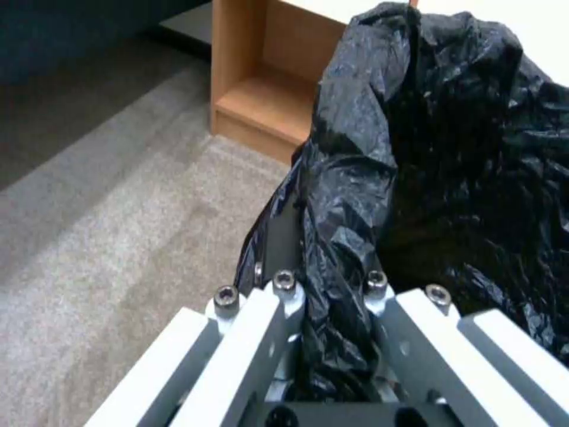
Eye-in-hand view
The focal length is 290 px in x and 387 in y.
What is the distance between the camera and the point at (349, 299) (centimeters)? Estimated at 9.1 centimeters.
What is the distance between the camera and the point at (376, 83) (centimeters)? Estimated at 12.0 centimeters.
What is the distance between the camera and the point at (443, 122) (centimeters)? Estimated at 17.5 centimeters.
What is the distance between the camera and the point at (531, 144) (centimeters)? Estimated at 18.1 centimeters.
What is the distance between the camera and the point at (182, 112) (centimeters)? Estimated at 79.5 centimeters.
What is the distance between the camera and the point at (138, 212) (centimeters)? Estimated at 55.1 centimeters.
